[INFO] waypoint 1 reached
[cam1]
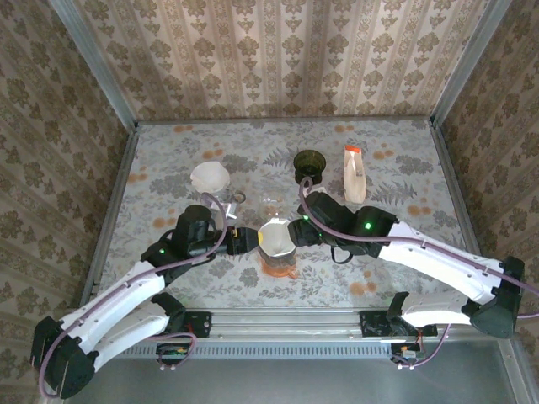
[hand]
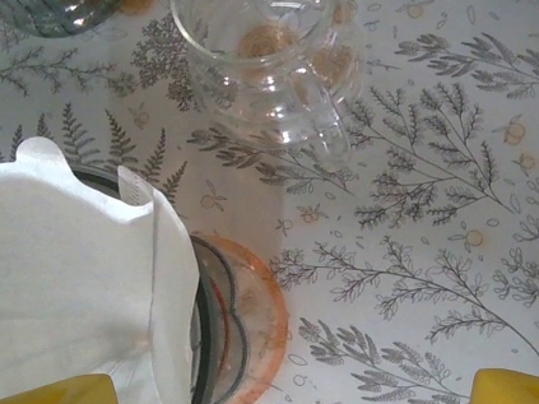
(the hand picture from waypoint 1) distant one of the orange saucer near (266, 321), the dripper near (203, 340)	the orange saucer
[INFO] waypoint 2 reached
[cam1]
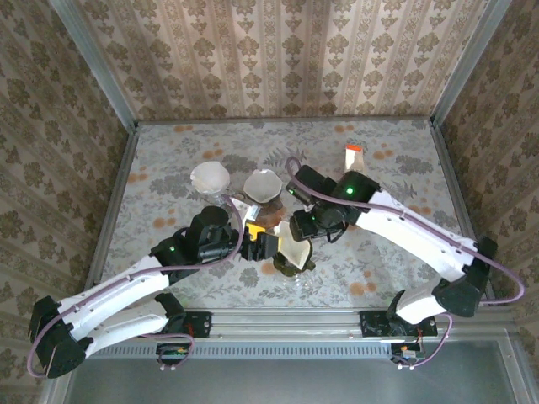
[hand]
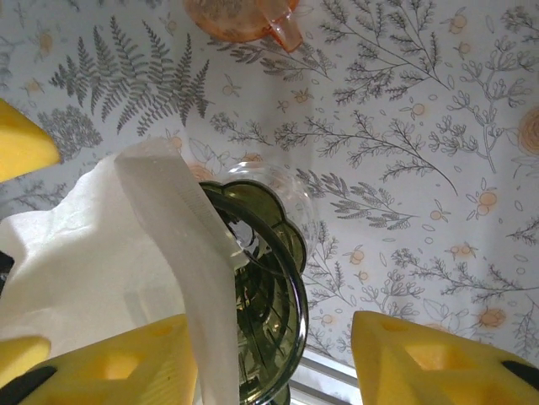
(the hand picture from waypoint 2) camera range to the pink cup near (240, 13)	27.1 cm
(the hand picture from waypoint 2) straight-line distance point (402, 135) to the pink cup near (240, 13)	16.8 cm
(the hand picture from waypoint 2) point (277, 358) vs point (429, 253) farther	point (429, 253)
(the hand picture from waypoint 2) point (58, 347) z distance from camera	12.9 cm
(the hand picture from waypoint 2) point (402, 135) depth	27.1 cm
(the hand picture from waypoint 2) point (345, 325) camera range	30.9 cm
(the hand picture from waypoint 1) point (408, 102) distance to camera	30.3 cm
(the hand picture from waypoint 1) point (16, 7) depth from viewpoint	32.2 cm
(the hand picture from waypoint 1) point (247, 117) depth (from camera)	31.9 cm
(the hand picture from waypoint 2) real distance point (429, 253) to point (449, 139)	9.7 cm
